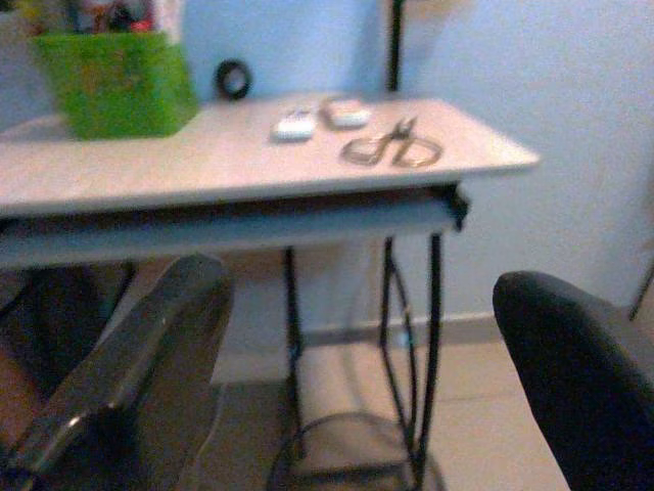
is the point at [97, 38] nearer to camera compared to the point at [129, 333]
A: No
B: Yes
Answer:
A
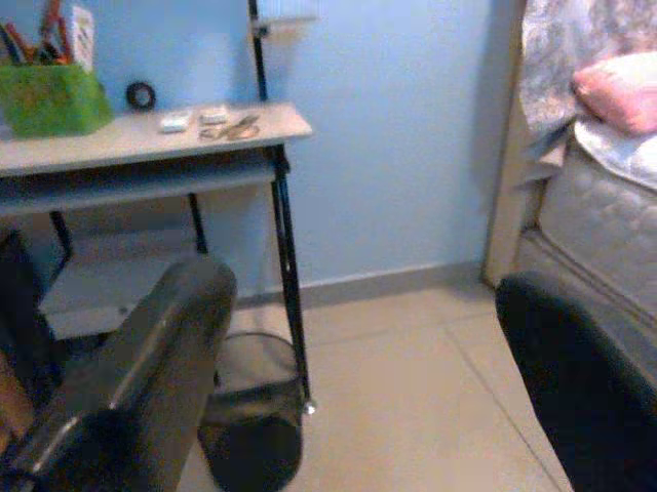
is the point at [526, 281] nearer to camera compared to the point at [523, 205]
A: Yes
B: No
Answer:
A
